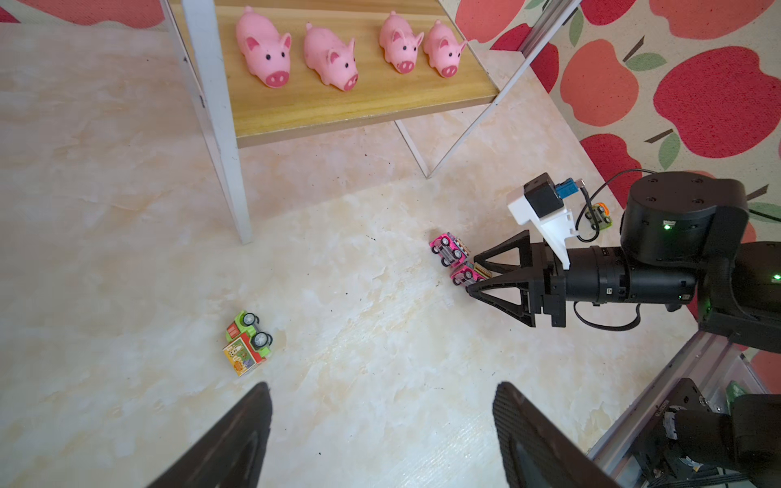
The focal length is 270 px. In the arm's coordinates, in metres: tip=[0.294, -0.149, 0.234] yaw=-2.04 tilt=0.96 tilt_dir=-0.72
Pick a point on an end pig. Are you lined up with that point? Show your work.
End pig: at (264, 48)
Going straight down, the gripper lands at: (315, 384)
Error right in the picture ≈ -0.074 m
Error up in the picture ≈ 0.198 m
Picture right, in the arm's axes = (cos(yaw), sin(yaw)) = (cos(-2.04), sin(-2.04)) = (-0.452, -0.892)
Picture up, in the arm's axes = (-sin(yaw), cos(yaw)) = (0.892, -0.452)
Move = error right × picture right + error up × picture up = -0.074 × (-0.452, -0.892) + 0.198 × (0.892, -0.452) = (0.210, -0.023) m
Target = tip + move = (0.294, -0.149) + (0.210, -0.023) = (0.504, -0.172) m
Distance to move = √(0.210² + (-0.023)²) = 0.211 m
Lined up (within 0.02 m)? 0.211 ≥ 0.02, so no
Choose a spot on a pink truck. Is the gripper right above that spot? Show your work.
Pink truck: at (446, 246)
Going straight down, the gripper lands at: (315, 384)
Error right in the picture ≈ 0.157 m
Error up in the picture ≈ 0.159 m
Picture right, in the arm's axes = (cos(yaw), sin(yaw)) = (cos(-2.04), sin(-2.04)) = (-0.452, -0.892)
Picture up, in the arm's axes = (-sin(yaw), cos(yaw)) = (0.892, -0.452)
Move = error right × picture right + error up × picture up = 0.157 × (-0.452, -0.892) + 0.159 × (0.892, -0.452) = (0.071, -0.212) m
Target = tip + move = (0.294, -0.149) + (0.071, -0.212) = (0.365, -0.361) m
Distance to move = √(0.071² + (-0.212)²) = 0.224 m
Lined up (within 0.02 m)? 0.224 ≥ 0.02, so no
